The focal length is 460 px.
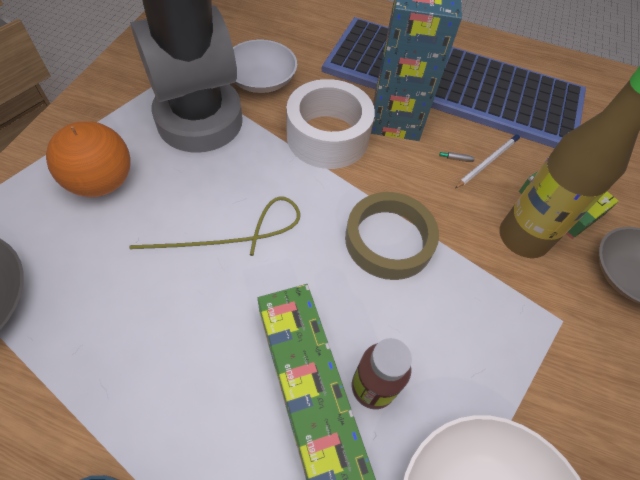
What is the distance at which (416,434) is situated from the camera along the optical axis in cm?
40.7

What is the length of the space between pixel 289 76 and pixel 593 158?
1.246 feet

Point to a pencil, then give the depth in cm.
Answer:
(488, 160), 57.6 cm

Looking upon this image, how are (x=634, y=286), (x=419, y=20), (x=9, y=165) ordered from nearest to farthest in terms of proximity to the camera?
1. (x=419, y=20)
2. (x=634, y=286)
3. (x=9, y=165)

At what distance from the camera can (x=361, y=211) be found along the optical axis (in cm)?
50.2

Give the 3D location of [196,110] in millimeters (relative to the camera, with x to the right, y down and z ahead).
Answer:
(-144, -151, 532)

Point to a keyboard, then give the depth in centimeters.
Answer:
(472, 87), 63.3 centimeters

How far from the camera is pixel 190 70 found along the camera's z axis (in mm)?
475

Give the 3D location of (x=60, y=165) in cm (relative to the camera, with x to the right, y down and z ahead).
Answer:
(-26.3, -7.5, 46.2)

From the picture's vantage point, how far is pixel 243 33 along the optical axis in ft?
2.27

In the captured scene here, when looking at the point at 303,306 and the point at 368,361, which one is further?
the point at 303,306

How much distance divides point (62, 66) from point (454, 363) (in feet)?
5.53

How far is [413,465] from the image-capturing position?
360 mm

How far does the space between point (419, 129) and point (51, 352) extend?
0.47 meters

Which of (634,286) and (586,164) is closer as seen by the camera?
(586,164)

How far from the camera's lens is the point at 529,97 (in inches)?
24.88

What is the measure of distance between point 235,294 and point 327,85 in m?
0.29

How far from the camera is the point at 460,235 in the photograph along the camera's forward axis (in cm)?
52.3

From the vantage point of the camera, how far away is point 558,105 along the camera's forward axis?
62.4cm

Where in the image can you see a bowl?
(263, 65)
